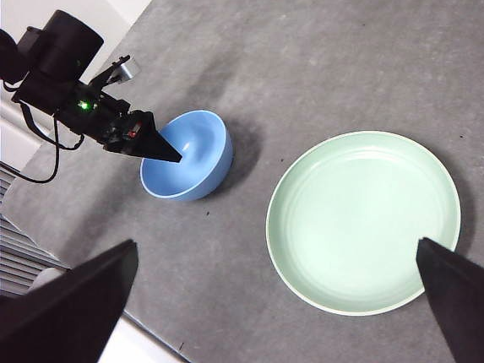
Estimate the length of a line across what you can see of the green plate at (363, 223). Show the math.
Physical size ≈ 19.9 cm
Opposite edges: (304, 299), (419, 143)
Size in the image = √((419 − 304)² + (299 − 143)²) = 194 px
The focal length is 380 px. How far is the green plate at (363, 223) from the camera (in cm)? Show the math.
Distance from the camera = focal length × physical size ÷ size in the image = 380 × 19.9 ÷ 194 = 39.0 cm
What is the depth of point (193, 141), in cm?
56.0
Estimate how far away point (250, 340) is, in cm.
40.0
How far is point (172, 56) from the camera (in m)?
0.750
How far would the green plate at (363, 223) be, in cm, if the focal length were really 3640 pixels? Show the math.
Distance from the camera = focal length × physical size ÷ size in the image = 3640 × 19.9 ÷ 194 = 373.4 cm
